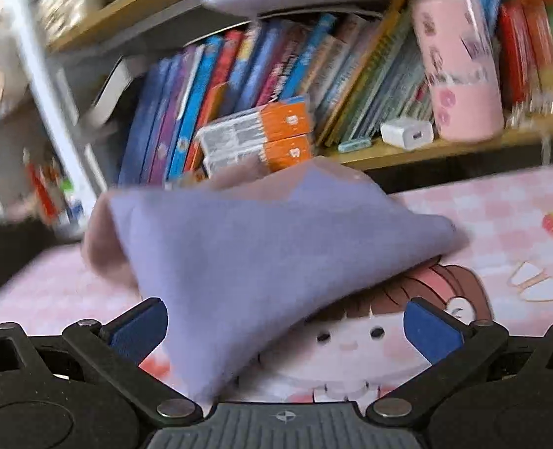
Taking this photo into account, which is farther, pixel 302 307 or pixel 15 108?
pixel 15 108

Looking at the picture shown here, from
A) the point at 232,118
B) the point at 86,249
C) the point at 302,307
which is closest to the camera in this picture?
the point at 302,307

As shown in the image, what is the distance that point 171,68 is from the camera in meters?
0.496

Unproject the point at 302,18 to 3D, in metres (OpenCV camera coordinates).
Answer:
(0.032, -0.259, 0.414)

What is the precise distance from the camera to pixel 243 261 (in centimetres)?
25.7

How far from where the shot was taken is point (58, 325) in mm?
365

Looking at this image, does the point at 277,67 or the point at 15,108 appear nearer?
the point at 277,67

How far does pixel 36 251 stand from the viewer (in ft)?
2.042

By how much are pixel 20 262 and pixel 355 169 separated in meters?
0.623

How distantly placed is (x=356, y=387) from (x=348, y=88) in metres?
0.357

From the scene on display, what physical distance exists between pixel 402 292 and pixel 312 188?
0.450 ft

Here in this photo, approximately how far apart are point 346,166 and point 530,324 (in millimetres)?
285

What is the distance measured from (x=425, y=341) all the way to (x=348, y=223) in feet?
0.565

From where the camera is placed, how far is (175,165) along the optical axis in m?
0.563

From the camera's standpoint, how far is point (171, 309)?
0.238 meters

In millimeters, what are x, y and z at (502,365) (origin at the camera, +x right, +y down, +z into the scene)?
(55, 35, 73)

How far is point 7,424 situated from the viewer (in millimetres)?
42

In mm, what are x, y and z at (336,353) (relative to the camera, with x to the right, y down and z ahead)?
(38, 84, 227)

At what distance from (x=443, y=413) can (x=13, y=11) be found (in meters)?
0.670

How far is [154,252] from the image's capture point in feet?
0.867

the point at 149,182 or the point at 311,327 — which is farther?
the point at 149,182

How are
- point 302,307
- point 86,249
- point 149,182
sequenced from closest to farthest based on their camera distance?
point 302,307, point 86,249, point 149,182

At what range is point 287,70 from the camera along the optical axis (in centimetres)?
44.9
